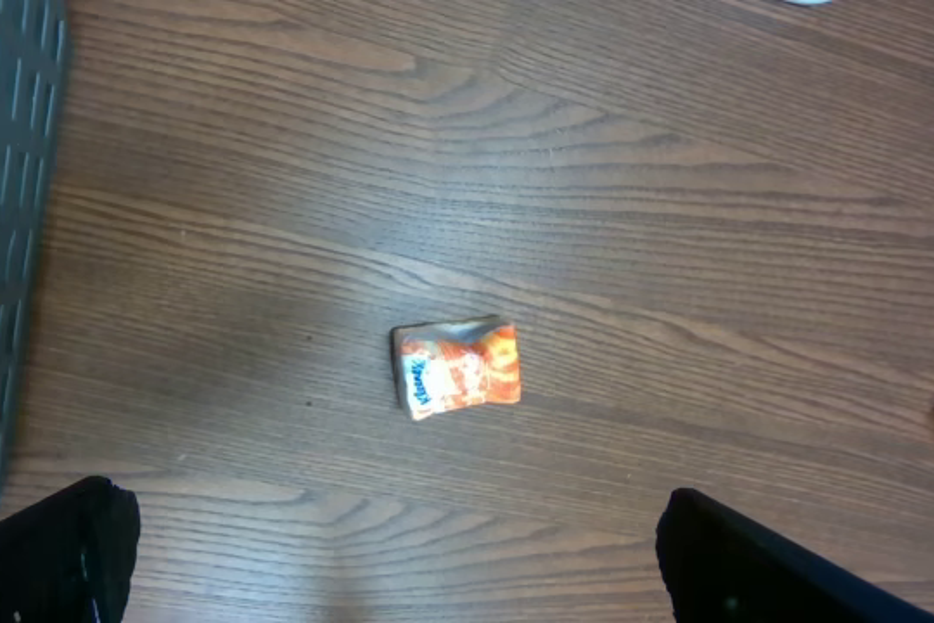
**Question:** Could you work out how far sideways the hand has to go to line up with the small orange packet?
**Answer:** Roughly 3.8 cm to the right.

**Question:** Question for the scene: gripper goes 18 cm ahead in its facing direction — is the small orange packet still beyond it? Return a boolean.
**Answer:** true

